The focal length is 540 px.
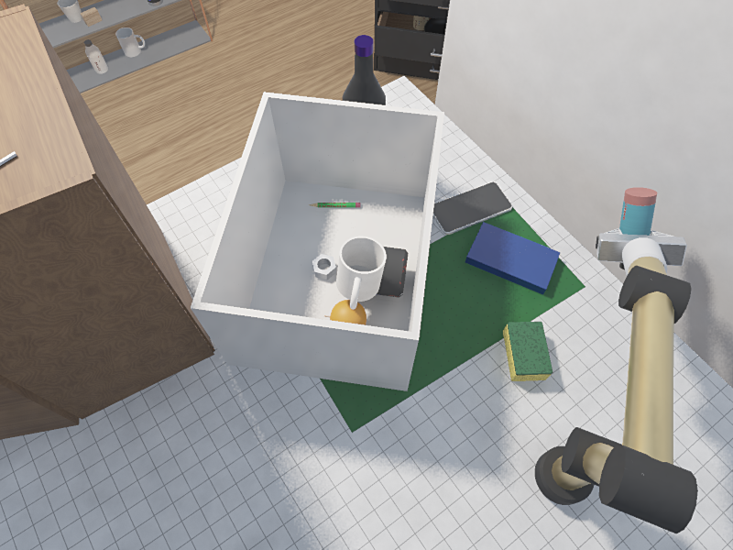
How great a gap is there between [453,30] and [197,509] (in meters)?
1.07

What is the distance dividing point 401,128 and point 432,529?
0.63m

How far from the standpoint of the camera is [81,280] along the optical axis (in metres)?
0.61

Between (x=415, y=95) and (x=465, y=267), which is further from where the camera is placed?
(x=415, y=95)

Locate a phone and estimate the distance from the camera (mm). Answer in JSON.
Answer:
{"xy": [470, 208], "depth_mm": 1046}

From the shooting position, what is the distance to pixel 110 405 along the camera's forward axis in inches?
34.24

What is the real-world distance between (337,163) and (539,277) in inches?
16.58

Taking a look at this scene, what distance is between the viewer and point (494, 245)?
0.99 metres

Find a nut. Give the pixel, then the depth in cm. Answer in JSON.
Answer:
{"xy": [324, 260], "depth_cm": 98.2}

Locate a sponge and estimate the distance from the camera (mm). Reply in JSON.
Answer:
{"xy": [527, 351], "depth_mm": 874}

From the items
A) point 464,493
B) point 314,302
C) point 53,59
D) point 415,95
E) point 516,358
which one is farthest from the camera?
point 415,95

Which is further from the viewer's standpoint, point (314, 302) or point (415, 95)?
point (415, 95)

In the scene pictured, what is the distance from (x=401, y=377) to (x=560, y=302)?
336mm

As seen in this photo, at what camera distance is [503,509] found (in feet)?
2.61

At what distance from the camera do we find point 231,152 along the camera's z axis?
2.25m

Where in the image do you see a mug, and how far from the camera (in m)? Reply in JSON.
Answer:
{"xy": [362, 260], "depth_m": 0.882}

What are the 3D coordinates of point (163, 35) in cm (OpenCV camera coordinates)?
(-96.9, -114.3, 258.9)

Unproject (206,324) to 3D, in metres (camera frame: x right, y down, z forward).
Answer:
(-0.223, 0.070, 0.756)

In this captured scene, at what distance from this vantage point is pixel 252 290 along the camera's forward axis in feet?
3.13

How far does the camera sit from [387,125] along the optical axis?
0.91 meters

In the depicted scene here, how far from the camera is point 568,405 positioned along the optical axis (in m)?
0.87
